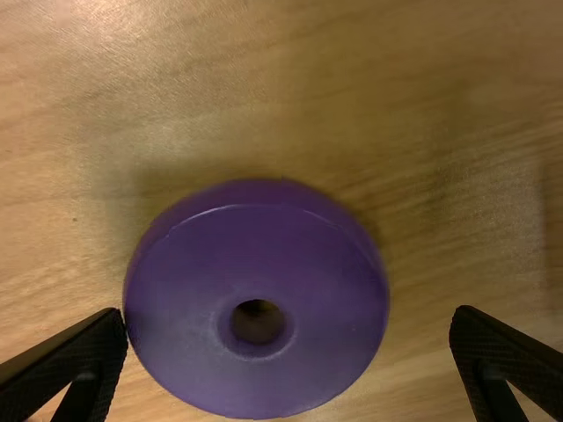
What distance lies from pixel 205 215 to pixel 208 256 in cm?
1.1

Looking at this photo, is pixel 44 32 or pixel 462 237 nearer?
pixel 44 32

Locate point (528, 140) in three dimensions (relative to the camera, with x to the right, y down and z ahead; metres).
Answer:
(0.072, -0.020, 0.101)

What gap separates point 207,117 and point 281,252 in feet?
0.14

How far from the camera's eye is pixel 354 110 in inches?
3.77

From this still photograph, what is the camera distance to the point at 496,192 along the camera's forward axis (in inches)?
4.17

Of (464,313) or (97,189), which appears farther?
(97,189)

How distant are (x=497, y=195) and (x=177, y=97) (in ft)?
0.33

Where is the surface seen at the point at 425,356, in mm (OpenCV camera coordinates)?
(52, 55, 127)

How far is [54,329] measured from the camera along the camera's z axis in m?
0.12

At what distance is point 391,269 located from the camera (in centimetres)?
11.3

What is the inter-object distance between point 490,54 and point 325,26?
46 millimetres

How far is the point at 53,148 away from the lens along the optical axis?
0.313ft

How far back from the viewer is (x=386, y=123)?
97 millimetres

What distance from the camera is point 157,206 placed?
4.04 inches

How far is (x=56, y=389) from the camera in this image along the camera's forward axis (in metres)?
0.06
